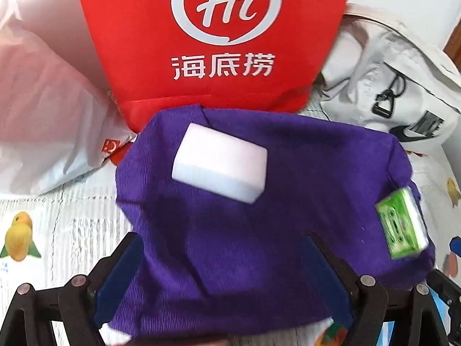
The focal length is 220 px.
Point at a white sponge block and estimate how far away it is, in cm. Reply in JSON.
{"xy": [221, 167], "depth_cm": 19.1}
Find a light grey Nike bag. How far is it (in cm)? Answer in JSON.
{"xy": [401, 96], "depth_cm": 19.4}
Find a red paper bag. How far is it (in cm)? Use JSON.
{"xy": [212, 17], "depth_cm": 13.9}
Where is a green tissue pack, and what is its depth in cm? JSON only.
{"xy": [401, 224], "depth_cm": 18.0}
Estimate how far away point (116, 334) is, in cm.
14.9
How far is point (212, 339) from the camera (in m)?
0.116
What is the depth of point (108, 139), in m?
0.231
